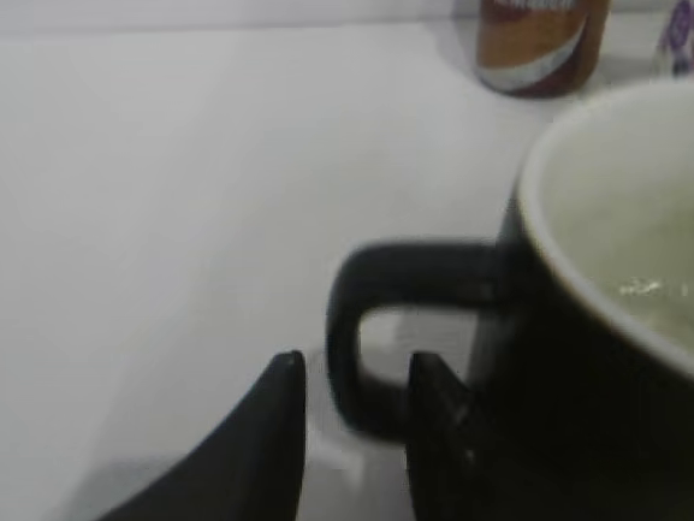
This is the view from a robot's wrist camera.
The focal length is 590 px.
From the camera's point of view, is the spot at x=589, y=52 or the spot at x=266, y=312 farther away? The spot at x=589, y=52.
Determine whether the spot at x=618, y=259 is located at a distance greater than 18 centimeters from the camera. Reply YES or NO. NO.
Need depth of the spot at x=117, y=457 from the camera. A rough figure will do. ~16 centimeters.
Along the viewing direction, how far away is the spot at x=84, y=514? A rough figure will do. ~15 centimeters.
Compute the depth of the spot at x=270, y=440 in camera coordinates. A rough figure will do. ~8 centimeters.
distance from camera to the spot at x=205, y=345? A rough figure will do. ~18 centimeters.
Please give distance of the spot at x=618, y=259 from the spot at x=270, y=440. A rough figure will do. ~9 centimeters.
